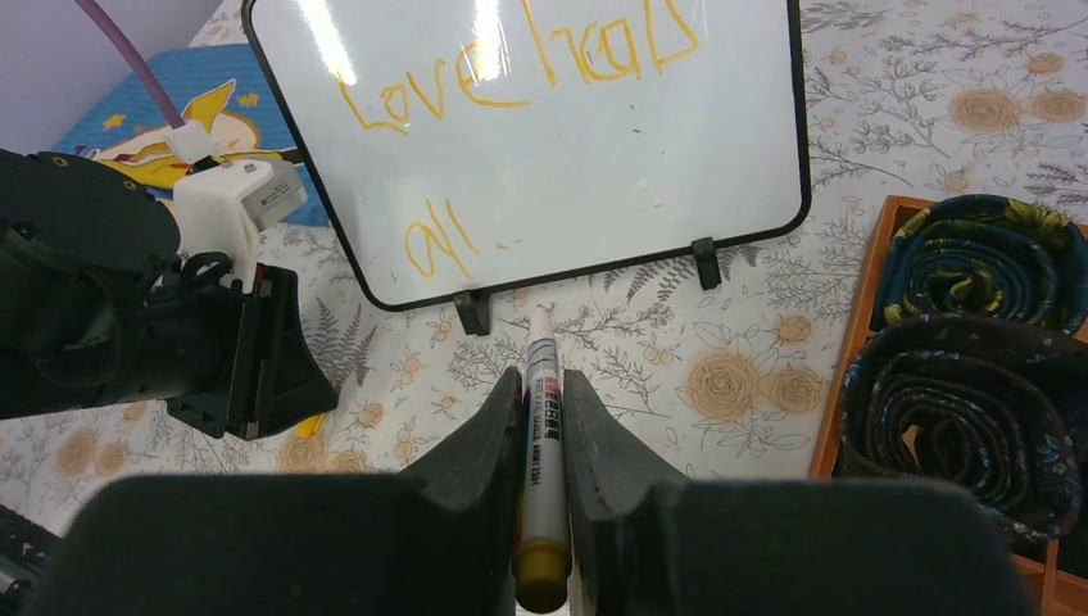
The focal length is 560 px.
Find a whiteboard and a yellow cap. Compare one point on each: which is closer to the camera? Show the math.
Whiteboard: at (542, 137), depth ≈ 32.8 cm
Yellow cap: at (542, 558), depth ≈ 8.5 cm
Compare the depths: 8.5 < 32.8
Answer: yellow cap
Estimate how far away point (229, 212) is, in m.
0.28
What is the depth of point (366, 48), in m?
0.32
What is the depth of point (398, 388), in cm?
39.3
